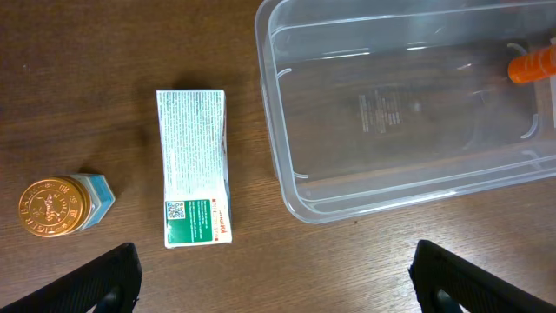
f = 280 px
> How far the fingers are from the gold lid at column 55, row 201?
166 millimeters in a straight line.
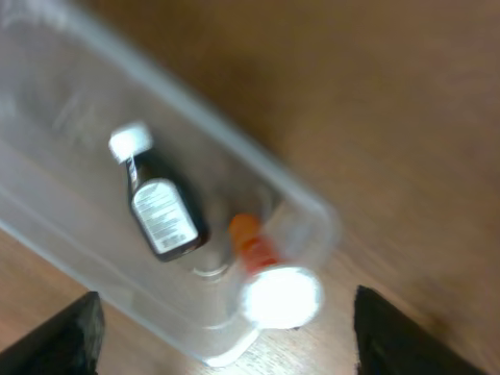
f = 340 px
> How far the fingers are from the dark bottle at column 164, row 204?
178 millimeters in a straight line.
